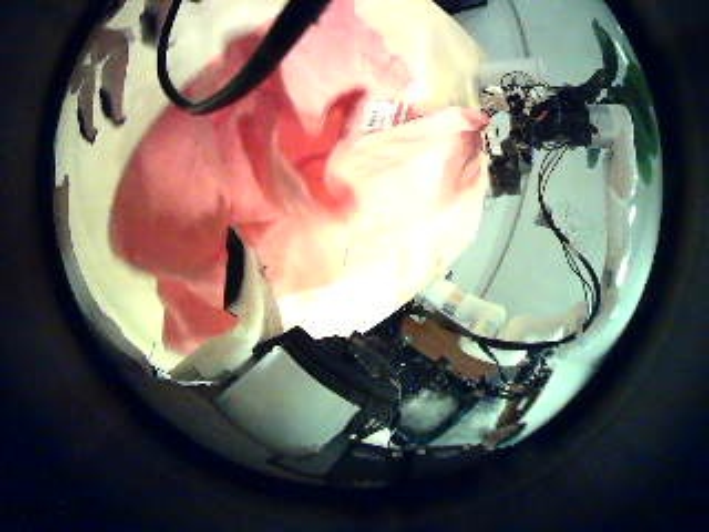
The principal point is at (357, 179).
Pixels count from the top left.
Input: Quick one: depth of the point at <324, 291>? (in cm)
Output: 22.3 cm
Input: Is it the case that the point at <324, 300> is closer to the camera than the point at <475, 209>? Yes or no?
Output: yes
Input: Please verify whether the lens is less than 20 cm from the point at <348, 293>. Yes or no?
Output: no
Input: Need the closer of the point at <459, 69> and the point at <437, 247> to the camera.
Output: the point at <459, 69>
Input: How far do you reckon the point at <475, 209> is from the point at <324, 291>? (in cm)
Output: 60.5 cm
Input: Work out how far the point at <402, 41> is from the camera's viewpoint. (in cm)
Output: 20.6 cm
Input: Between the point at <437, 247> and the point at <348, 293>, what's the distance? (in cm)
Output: 28.4 cm
